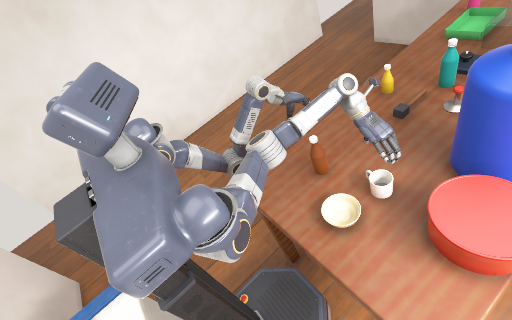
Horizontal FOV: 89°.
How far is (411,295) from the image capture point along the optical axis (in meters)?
0.76

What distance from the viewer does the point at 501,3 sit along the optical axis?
5.112 feet

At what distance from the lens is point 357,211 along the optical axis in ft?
3.16

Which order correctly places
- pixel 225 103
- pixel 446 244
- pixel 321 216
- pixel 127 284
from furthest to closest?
pixel 225 103 → pixel 321 216 → pixel 446 244 → pixel 127 284

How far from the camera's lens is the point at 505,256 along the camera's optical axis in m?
0.64

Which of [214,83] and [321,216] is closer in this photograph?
[321,216]

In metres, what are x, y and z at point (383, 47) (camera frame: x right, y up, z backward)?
(1.511, 1.333, -3.113)

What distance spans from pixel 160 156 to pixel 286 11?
135.70 inches

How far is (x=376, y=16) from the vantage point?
9.993ft

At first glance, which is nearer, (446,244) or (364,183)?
(446,244)

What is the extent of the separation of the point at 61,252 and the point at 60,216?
2730 millimetres

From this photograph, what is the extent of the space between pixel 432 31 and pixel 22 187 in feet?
11.75

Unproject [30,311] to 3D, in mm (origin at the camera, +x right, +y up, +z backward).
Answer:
(-1425, -958, -1660)

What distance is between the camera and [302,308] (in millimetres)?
1314

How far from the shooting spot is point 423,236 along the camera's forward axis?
851 millimetres

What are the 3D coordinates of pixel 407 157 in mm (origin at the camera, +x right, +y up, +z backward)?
(618, 10, -1071)

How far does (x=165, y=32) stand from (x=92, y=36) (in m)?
0.66

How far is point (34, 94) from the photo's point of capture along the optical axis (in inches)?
89.53

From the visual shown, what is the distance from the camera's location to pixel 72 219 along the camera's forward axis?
52.1cm

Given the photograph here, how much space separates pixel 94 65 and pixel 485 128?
0.99m

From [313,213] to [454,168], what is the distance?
1.747 feet

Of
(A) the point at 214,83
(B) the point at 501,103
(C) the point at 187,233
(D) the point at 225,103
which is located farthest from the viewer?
(D) the point at 225,103

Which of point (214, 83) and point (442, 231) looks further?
point (214, 83)
